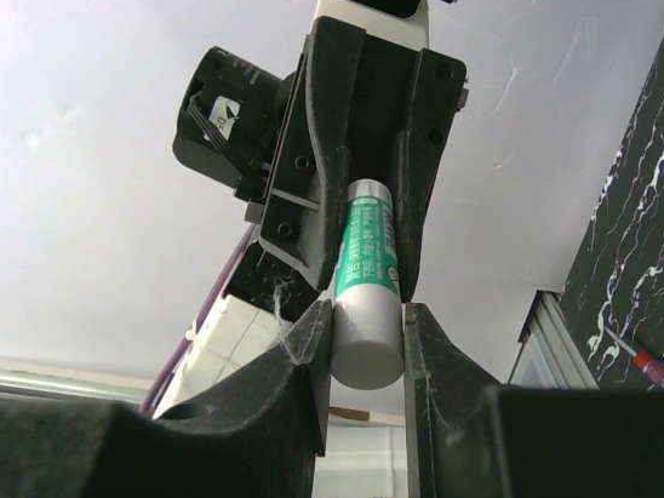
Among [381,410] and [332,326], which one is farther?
[381,410]

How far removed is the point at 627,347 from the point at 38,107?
0.741 m

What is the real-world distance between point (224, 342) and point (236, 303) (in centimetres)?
3.7

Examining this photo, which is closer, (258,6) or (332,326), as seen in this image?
(332,326)

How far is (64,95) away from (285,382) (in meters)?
0.707

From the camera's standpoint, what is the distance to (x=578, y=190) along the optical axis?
0.661 m

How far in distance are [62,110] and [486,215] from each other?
555 millimetres

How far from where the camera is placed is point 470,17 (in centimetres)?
59.1

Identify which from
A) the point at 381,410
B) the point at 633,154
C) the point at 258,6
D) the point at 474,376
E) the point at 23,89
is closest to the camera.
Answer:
the point at 474,376

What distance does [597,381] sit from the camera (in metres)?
0.559

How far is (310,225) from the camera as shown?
21.0cm

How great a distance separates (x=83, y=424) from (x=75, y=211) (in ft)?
2.589

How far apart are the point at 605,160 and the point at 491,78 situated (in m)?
0.176

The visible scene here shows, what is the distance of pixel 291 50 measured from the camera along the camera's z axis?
0.629 metres

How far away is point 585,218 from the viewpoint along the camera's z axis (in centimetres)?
66.8

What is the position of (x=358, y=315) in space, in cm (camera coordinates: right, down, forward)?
(0.7, 1.7, 13.6)

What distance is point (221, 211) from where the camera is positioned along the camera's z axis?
0.732 m

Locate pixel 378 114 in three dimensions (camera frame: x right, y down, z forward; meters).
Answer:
(0.021, -0.060, 0.233)

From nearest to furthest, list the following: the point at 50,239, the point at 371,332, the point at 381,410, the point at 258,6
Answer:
the point at 371,332 < the point at 258,6 < the point at 50,239 < the point at 381,410

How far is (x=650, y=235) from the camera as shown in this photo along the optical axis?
49.9 cm

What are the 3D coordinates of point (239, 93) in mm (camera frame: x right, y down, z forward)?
(-50, -86, 300)

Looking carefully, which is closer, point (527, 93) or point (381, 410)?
point (527, 93)

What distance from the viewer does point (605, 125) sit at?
2.013 feet
